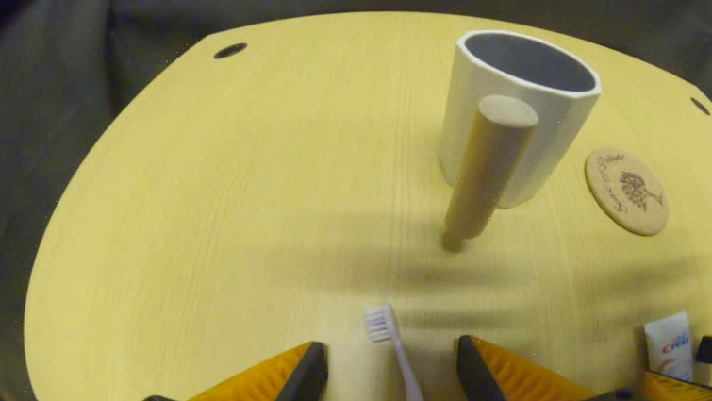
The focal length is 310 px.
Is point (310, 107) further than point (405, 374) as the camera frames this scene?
Yes

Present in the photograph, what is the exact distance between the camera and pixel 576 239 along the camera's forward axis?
0.541 ft

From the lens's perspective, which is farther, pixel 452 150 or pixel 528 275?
pixel 452 150

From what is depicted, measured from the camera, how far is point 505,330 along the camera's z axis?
140mm

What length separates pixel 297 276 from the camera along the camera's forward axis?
0.18 m

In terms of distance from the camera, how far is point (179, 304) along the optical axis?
0.567 feet

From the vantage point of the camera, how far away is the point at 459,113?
0.16m

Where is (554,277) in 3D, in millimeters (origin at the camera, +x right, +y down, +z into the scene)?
(126, 54, 153)

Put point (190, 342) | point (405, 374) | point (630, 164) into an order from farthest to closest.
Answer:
point (630, 164), point (190, 342), point (405, 374)

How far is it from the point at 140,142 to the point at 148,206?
133 mm

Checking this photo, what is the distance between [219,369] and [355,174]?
18.2 cm

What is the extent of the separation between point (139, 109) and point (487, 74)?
0.47 meters

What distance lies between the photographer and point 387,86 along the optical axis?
0.28 metres

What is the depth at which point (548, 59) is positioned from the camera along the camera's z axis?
144mm

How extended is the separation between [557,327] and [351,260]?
0.457 feet

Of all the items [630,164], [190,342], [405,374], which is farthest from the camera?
[630,164]

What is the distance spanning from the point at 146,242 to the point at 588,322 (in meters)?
0.34

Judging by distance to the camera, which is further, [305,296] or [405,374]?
[305,296]

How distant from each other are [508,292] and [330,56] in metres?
0.35

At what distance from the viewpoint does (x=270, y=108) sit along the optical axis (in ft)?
0.93

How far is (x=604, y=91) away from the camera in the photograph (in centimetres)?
26.0

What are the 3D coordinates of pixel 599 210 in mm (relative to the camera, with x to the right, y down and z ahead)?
(186, 6, 174)

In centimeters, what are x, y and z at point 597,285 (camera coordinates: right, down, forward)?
(16.0, 6.2, 14.2)
